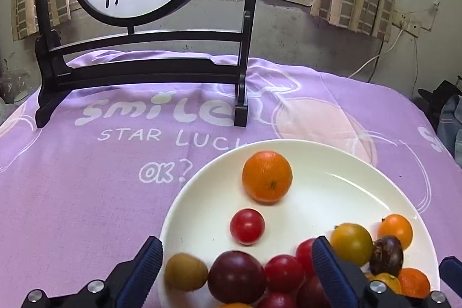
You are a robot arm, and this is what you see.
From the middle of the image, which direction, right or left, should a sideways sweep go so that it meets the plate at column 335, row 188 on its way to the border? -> right
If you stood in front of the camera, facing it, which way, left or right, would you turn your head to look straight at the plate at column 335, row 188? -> left
